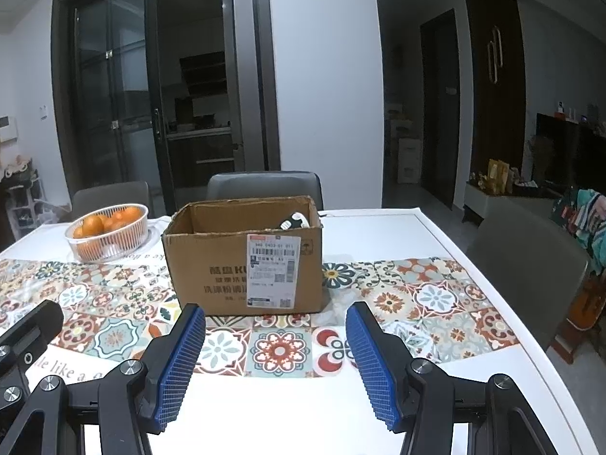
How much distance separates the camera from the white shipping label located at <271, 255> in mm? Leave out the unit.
411
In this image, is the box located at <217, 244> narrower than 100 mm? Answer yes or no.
No.
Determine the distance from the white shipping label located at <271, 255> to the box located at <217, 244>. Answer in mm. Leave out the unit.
76
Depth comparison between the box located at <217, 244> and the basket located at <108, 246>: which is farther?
basket
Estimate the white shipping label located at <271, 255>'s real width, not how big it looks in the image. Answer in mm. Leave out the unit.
72
